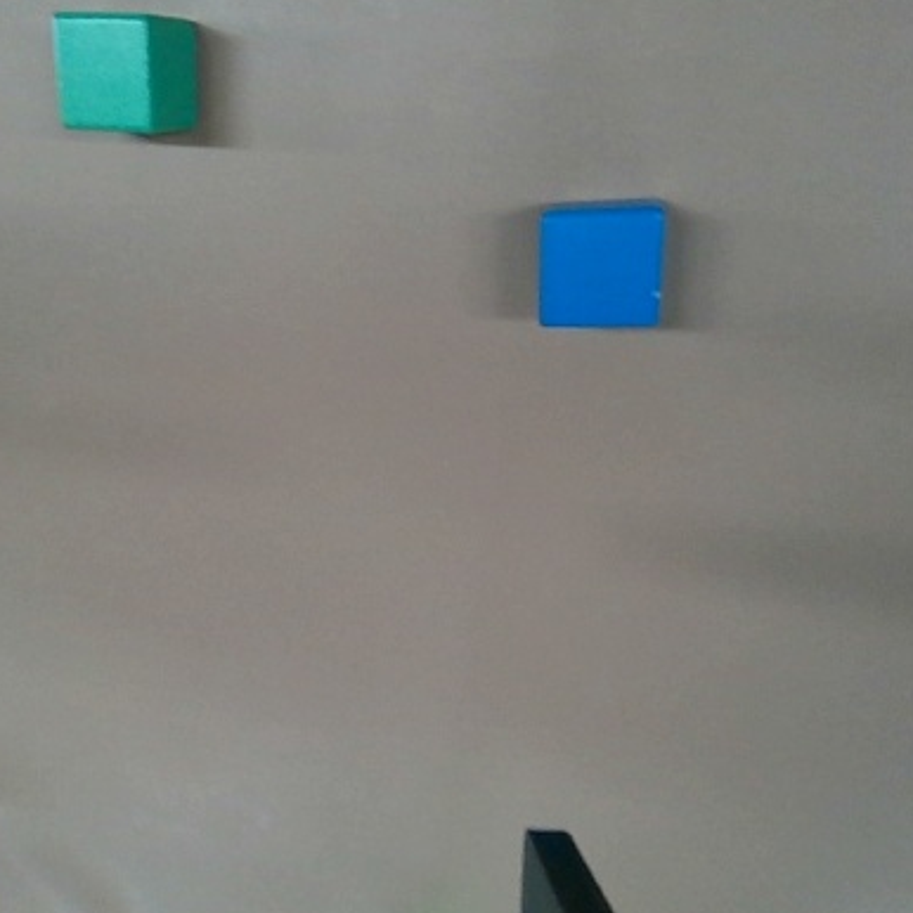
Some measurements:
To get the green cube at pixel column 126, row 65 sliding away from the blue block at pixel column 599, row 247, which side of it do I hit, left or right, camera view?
right
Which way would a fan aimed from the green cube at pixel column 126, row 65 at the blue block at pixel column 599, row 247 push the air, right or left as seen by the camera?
right
